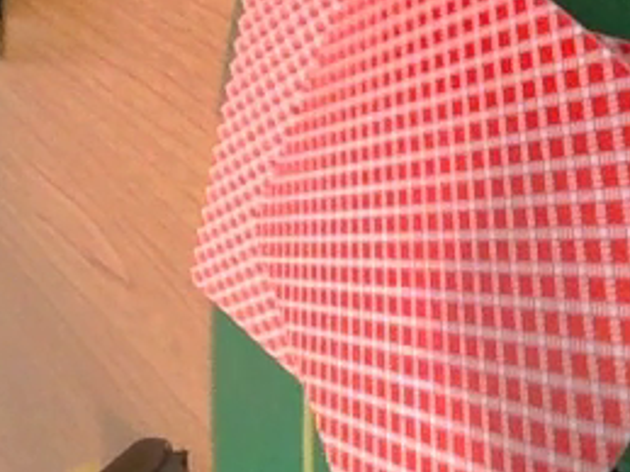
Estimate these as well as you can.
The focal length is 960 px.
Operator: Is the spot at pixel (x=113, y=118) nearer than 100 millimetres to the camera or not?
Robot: No
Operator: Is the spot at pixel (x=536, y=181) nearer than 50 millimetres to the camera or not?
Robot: No
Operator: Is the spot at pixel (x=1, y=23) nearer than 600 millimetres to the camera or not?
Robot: Yes
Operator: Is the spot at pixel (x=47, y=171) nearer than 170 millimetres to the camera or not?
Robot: No
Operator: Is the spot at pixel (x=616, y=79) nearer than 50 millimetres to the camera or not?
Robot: No
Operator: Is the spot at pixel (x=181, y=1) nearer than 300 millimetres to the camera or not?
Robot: Yes
